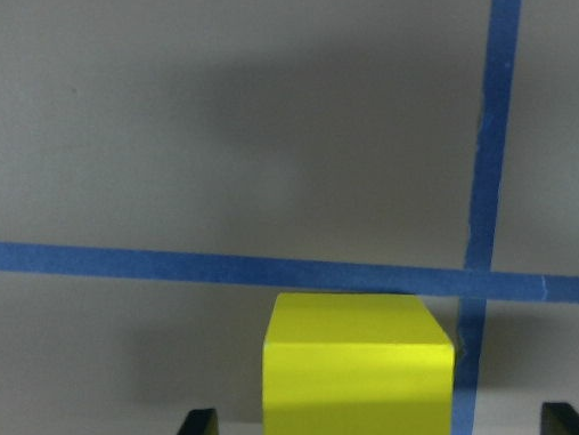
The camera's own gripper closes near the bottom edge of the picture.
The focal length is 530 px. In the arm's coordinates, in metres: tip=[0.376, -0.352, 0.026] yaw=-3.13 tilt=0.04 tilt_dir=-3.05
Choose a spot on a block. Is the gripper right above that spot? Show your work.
Block: at (358, 365)
Where the gripper would land: (375, 418)
Error right in the image ≈ -0.007 m
Error up in the image ≈ 0.026 m
Image right, in the arm's axes = (cos(yaw), sin(yaw)) = (cos(-3.13), sin(-3.13)) = (-1.000, -0.012)
Image up, in the arm's axes = (-sin(yaw), cos(yaw)) = (0.012, -1.000)
Move = error right × image right + error up × image up = -0.007 × (-1.000, -0.012) + 0.026 × (0.012, -1.000) = (0.007, -0.026) m
Goal = tip + move = (0.376, -0.352) + (0.007, -0.026) = (0.383, -0.378) m
Distance to move = √(0.007² + (-0.026)²) = 0.027 m
Lined up (within 0.02 m)? 0.027 ≥ 0.02, so no
